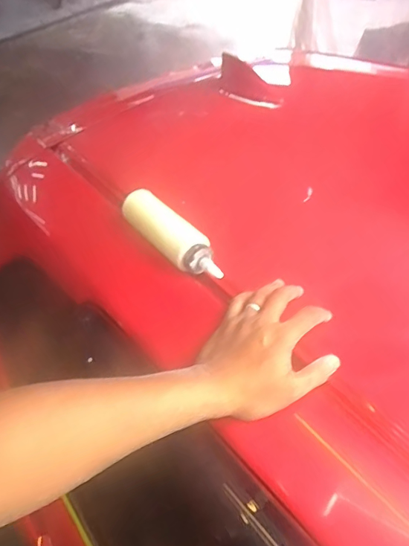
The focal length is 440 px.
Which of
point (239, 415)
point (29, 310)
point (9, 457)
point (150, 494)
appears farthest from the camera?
point (150, 494)

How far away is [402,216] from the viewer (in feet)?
1.963

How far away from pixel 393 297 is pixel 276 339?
0.173m

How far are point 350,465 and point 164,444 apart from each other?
2.668 ft

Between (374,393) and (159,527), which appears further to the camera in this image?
(159,527)

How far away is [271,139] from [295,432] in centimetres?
71.3

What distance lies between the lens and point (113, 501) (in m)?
1.197

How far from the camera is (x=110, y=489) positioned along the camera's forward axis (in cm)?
117.6

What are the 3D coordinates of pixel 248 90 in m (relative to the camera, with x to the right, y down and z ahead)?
(0.093, -0.383, 0.928)

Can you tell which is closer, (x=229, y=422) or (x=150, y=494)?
(x=229, y=422)

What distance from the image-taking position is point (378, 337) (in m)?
0.492

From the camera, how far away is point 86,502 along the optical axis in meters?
1.187

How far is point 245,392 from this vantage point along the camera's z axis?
0.422 m

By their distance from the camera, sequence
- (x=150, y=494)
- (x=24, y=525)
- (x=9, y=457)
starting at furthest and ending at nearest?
(x=150, y=494) → (x=24, y=525) → (x=9, y=457)

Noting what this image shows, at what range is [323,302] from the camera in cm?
52.6

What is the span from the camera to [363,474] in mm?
434

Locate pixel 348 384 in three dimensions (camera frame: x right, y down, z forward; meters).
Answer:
(0.148, 0.115, 0.454)

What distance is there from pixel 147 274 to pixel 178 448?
518 millimetres

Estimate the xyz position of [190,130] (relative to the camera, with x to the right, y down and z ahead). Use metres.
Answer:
(-0.029, -0.297, 0.920)

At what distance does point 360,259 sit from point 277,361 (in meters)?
0.205

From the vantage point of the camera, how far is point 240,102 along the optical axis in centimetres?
92.0

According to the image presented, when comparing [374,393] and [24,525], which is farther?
[24,525]

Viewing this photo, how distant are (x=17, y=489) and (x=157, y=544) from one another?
1116mm
